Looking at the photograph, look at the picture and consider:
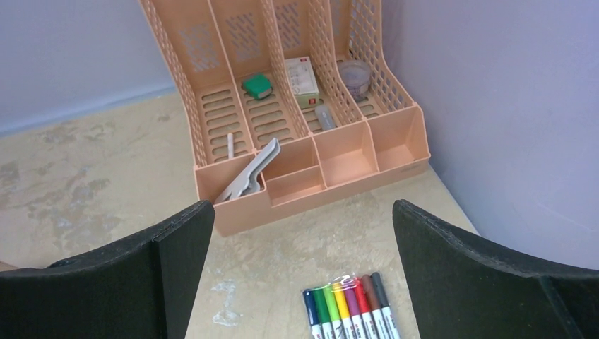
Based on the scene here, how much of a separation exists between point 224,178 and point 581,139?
1.278 feet

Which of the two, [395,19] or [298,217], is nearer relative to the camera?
[298,217]

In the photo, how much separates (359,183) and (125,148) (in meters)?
0.42

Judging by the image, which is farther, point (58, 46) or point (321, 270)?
point (58, 46)

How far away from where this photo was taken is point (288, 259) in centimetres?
41.7

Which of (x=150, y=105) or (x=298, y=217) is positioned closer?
(x=298, y=217)

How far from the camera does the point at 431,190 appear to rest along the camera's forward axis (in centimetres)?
46.3

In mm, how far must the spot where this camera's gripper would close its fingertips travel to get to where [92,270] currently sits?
94

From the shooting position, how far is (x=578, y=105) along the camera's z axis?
264 millimetres

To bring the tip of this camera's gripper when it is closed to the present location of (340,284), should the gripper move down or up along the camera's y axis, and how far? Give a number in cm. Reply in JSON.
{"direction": "down", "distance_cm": 12.2}

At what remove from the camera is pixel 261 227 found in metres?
0.45

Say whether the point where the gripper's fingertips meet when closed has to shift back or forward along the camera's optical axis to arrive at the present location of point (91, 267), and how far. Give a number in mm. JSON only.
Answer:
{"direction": "back", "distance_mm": 81}

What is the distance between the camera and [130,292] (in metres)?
0.08

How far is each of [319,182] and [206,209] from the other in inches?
12.49

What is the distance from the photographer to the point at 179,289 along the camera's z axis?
10.9cm

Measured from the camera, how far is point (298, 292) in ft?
1.29

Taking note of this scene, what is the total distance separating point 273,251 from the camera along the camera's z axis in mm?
424

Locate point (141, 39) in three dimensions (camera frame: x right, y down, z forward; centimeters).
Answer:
(-30.2, -25.0, 56.0)

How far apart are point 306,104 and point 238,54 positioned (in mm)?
157

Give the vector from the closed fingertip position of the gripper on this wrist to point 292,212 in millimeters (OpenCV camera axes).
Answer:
(-17, 40, 297)

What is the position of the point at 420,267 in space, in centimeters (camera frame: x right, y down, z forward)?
(4.3, 3.5, 11.4)

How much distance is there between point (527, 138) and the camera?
32.5cm

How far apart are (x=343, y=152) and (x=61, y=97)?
0.56 metres

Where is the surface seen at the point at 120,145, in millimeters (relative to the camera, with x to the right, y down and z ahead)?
(-333, -52, 548)

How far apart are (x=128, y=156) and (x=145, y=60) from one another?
200mm

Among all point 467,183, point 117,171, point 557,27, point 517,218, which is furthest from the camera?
point 117,171

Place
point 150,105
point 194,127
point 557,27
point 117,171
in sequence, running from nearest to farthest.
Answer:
1. point 557,27
2. point 194,127
3. point 117,171
4. point 150,105
